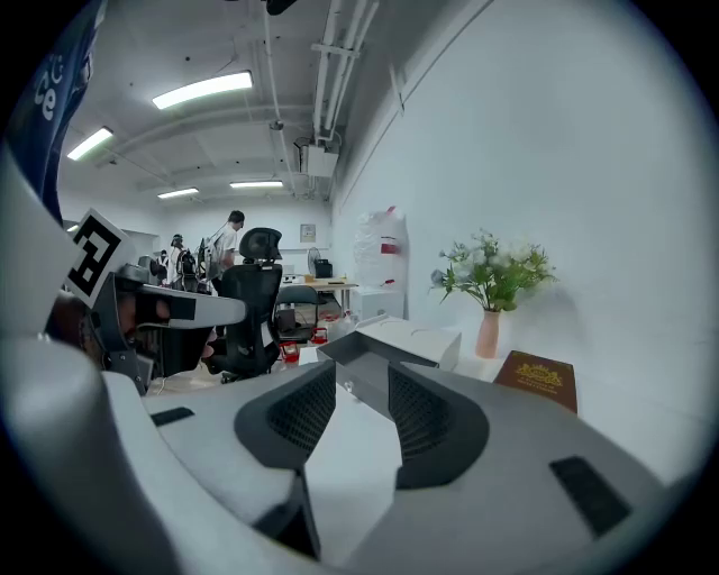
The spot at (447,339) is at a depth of 356 millimeters.
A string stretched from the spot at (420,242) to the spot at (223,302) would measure 898 millimeters.
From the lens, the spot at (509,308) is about 346 millimeters away.
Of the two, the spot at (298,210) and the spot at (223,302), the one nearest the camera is the spot at (223,302).
